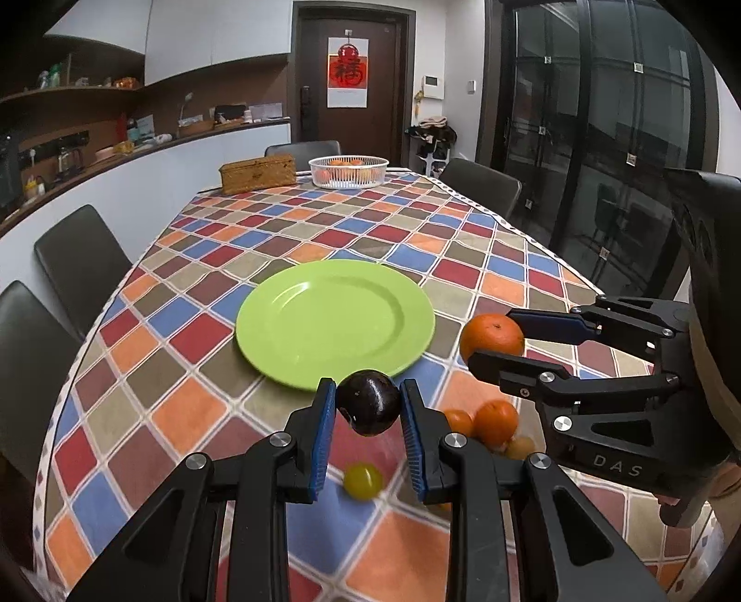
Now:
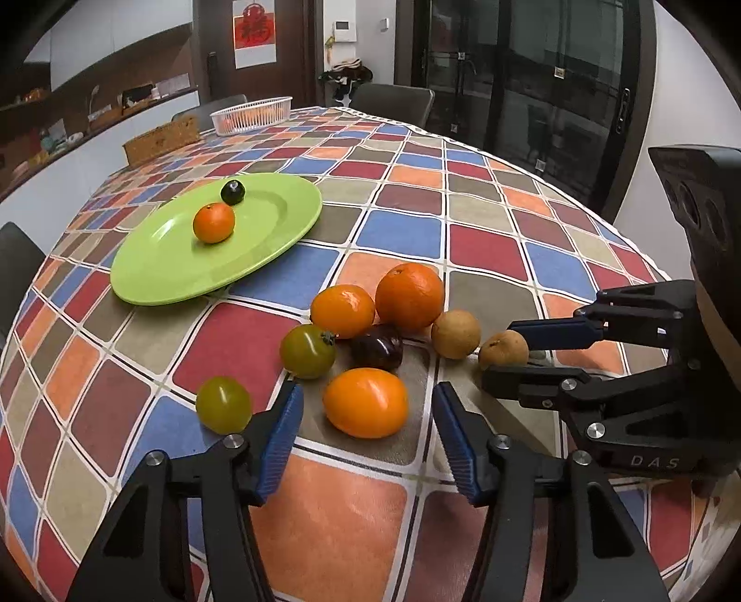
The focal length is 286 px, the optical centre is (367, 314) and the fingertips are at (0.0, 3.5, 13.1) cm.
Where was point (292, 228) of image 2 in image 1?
[413, 341]
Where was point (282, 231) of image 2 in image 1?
[403, 342]
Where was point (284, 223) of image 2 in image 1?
[403, 332]
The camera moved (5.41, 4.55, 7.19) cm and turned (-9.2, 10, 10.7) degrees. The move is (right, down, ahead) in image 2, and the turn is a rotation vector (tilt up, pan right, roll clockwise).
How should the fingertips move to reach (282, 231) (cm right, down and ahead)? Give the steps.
Same point in image 1: (403, 342)
Lens distortion: too large to triangulate
Depth by eye ≈ 21.4 cm
Right of the camera ≈ -6.8 cm
Down from the camera ≈ -6.6 cm
Offset = (right, down, depth) - fingertips = (-6.8, -6.6, 21.4) - (0.0, 3.5, 13.1) = (-6.8, -10.1, 8.3) cm
Is that point where the fingertips would close? no
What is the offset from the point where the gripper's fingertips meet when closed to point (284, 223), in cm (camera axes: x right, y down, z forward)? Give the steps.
Same point in image 1: (403, 332)
Lens distortion: too large to triangulate
Depth by eye ≈ 22.9 cm
Right of the camera ≈ -7.1 cm
Down from the camera ≈ -7.8 cm
Offset = (right, down, depth) - fingertips = (-7.1, -7.8, 22.9) - (0.0, 3.5, 13.1) = (-7.1, -11.3, 9.8) cm
Is that point where the fingertips would close? no
